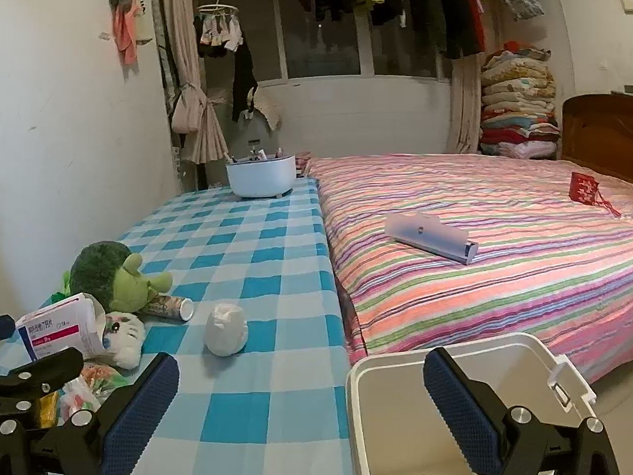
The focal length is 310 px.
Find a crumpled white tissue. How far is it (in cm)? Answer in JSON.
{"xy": [227, 329], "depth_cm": 26.8}
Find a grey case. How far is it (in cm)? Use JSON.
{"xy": [433, 232], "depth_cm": 42.6}
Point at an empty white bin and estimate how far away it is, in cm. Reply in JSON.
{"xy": [410, 442], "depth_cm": 29.9}
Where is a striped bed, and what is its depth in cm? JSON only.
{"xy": [525, 246], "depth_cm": 43.8}
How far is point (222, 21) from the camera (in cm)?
144.8
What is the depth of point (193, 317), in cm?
37.4
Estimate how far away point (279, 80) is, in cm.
239.0
